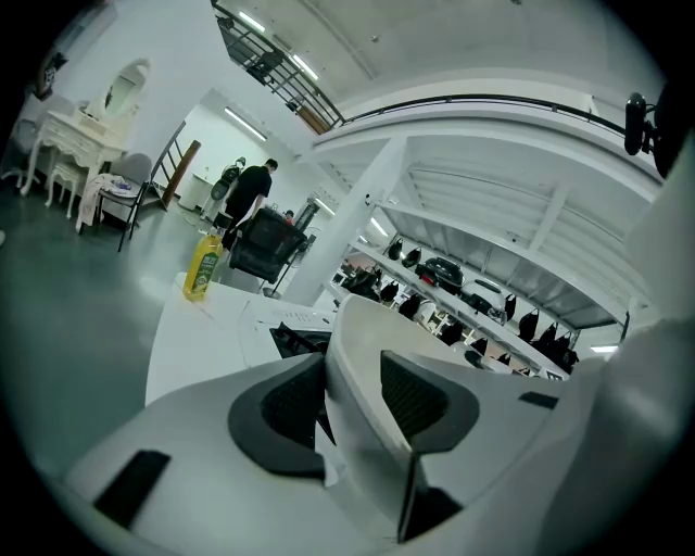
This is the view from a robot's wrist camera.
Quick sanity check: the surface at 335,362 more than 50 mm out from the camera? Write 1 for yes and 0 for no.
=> 1
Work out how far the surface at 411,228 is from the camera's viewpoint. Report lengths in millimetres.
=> 1456
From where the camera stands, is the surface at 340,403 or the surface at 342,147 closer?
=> surface at 340,403
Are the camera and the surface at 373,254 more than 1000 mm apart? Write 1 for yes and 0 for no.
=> 1
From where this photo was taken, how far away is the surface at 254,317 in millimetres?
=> 282
